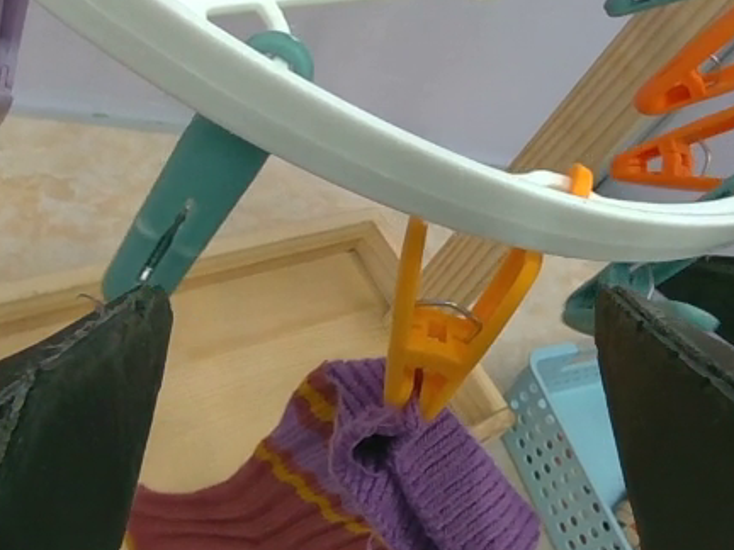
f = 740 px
<question>What is the depth gap between the gripper fingertips and the teal clip near (216, 162), along the approach direction only? A rough figure will do.</question>
<answer>6 millimetres</answer>
<question>lateral offset of the teal clip near (216, 162) from the gripper fingers?
(A) left 28 millimetres
(B) right 28 millimetres</question>
<answer>A</answer>
